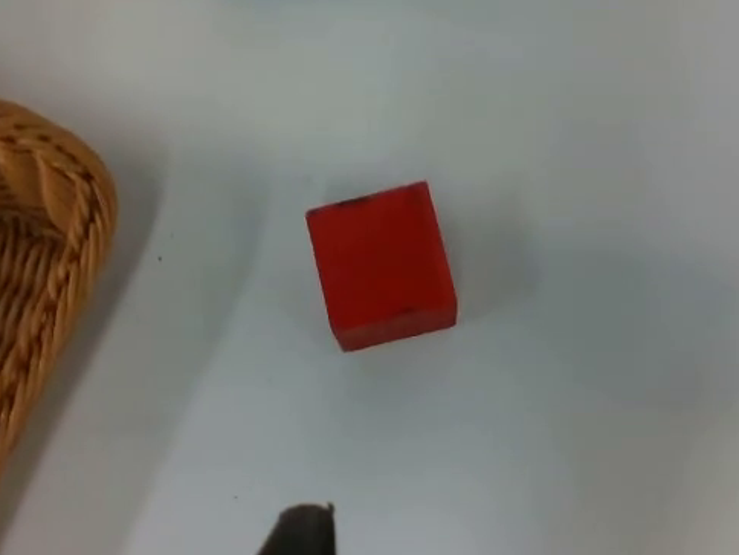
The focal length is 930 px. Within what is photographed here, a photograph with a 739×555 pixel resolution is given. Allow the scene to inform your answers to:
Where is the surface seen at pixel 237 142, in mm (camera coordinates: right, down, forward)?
(-59, -60, 421)

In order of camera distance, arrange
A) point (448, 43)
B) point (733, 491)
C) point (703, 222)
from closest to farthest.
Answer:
point (733, 491) → point (703, 222) → point (448, 43)

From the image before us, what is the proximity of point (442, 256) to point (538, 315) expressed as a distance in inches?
2.49

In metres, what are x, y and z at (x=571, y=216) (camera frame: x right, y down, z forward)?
(0.086, -0.026, 0.399)

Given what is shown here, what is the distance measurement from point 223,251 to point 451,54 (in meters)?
0.14

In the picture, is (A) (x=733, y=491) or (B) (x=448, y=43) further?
(B) (x=448, y=43)

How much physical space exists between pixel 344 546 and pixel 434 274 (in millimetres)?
117

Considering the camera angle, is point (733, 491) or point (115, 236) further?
point (115, 236)

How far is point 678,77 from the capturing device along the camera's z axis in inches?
16.22

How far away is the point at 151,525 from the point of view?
0.38 m

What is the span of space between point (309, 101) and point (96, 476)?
0.614 ft

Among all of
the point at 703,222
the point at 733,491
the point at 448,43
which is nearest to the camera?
the point at 733,491

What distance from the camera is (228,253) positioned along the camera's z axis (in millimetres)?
407

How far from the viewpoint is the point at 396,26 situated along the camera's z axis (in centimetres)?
43.1

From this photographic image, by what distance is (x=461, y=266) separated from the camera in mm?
397

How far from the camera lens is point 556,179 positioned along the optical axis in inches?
15.90

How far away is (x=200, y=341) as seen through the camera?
1.304 ft

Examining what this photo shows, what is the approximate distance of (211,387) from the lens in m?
0.39

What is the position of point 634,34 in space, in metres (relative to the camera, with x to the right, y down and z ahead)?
(0.117, -0.107, 0.420)

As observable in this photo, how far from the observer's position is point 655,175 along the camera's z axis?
15.77 inches

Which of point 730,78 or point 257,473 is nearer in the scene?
point 257,473

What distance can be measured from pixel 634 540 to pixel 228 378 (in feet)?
0.58

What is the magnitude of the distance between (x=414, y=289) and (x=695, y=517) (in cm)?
14.3
